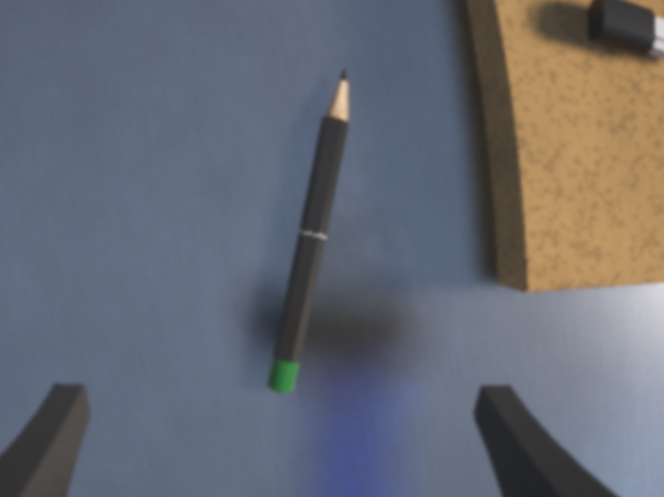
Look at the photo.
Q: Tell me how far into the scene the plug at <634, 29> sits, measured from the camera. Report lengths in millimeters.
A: 160 millimeters
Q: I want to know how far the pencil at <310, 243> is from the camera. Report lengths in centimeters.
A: 19.9 centimeters
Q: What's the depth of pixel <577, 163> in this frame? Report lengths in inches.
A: 6.9 inches
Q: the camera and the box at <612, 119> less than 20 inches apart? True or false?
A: true
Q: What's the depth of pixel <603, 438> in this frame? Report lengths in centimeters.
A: 20.9 centimeters
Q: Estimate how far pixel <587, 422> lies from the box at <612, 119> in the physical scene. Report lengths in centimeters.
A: 11.8 centimeters
